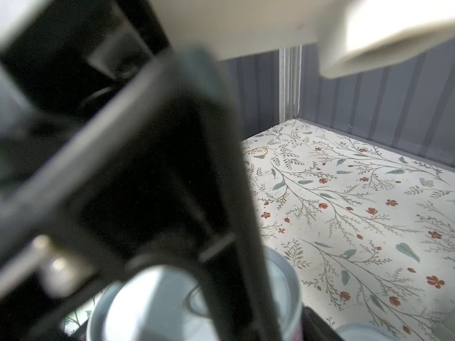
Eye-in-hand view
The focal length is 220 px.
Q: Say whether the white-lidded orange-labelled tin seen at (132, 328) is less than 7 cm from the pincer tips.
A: yes
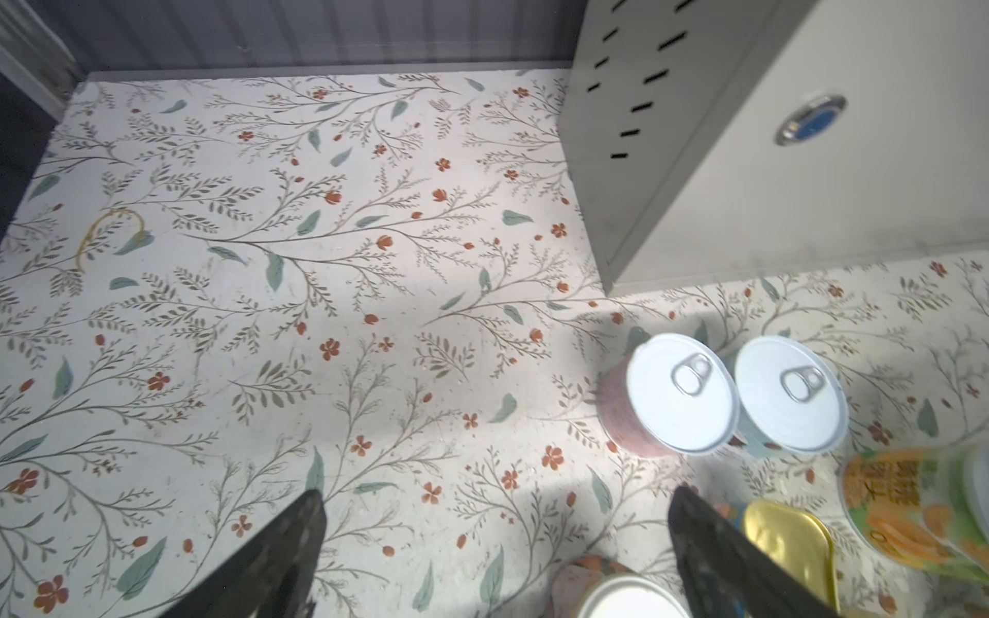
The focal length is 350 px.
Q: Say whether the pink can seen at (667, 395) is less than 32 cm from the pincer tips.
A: yes
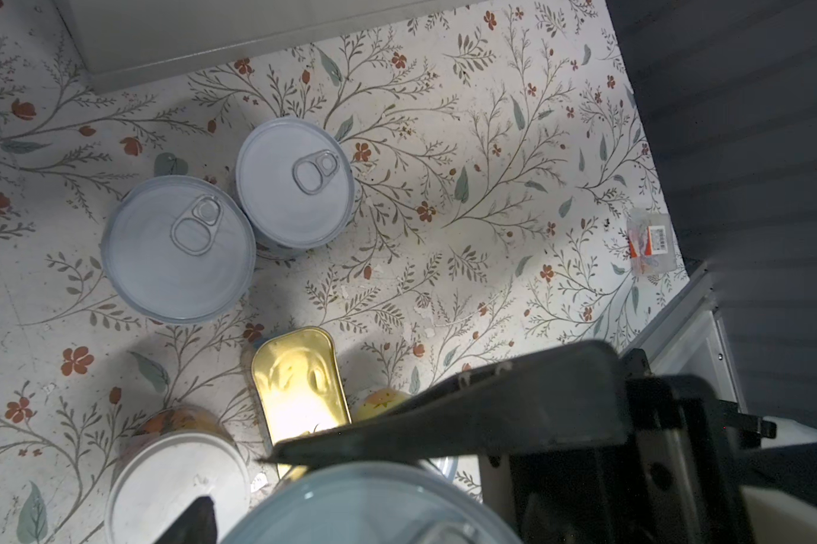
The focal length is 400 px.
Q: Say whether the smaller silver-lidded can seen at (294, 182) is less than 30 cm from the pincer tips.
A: yes
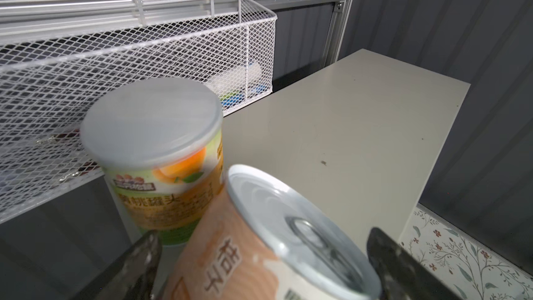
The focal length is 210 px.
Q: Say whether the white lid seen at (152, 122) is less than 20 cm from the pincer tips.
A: yes
